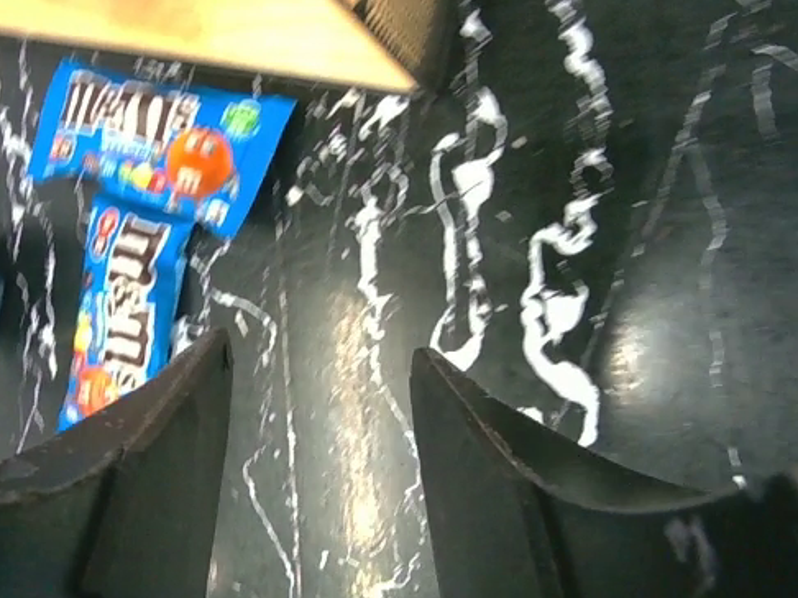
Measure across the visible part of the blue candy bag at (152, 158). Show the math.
Physical span ≈ 5.6 cm
Endpoints: (139, 204), (173, 88)
Span in pixels = √((173 − 139)² + (204 − 88)²) = 121 px
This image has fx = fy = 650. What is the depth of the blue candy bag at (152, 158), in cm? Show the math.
Distance from the camera = focal length × physical span / span in pixels = 650 × 5.6 / 121 = 30.1 cm
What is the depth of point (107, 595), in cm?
6.6
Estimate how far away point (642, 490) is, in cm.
6.9
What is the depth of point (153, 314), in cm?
29.8
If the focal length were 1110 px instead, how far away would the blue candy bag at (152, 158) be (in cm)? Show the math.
Distance from the camera = focal length × physical span / span in pixels = 1110 × 5.6 / 121 = 51.4 cm
